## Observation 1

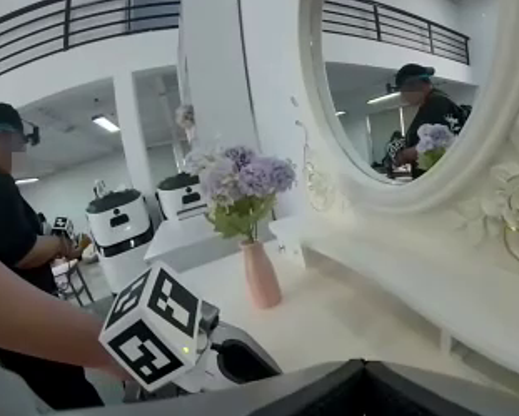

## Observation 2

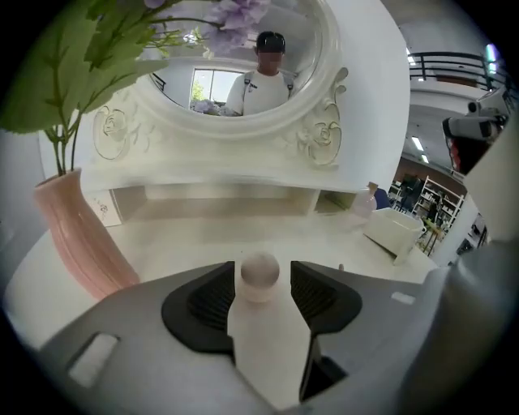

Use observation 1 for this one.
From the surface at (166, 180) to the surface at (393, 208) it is 258.5 centimeters.
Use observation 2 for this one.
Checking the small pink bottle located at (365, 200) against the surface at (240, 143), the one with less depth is the surface at (240, 143).
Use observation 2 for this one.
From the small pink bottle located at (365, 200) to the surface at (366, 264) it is 22.7 centimeters.
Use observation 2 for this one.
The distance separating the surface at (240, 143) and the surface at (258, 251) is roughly 21.7 centimeters.
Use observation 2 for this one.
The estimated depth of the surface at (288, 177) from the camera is 20.0 centimeters.
